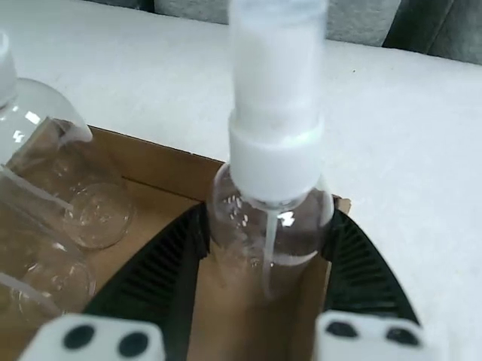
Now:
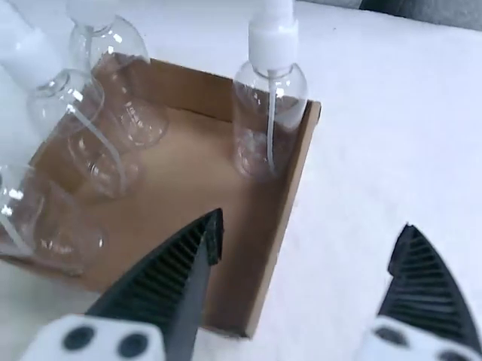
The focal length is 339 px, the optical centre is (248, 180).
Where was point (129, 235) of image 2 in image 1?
out of view
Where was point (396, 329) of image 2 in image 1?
on the gripper
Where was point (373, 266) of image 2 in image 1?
out of view
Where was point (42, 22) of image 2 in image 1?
out of view
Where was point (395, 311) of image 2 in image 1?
on the gripper
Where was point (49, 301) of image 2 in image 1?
out of view
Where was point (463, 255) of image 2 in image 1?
out of view
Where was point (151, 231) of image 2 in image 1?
out of view
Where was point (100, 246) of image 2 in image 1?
out of view
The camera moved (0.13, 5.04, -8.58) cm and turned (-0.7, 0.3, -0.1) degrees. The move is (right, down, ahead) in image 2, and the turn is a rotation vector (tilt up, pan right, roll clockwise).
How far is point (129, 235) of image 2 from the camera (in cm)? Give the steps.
In image 1: out of view, so can't triangulate
Estimated depth ≈ 24.0 cm
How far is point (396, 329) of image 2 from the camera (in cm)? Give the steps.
In image 1: it moves with the camera, so can't triangulate
Estimated depth ≈ 7.4 cm
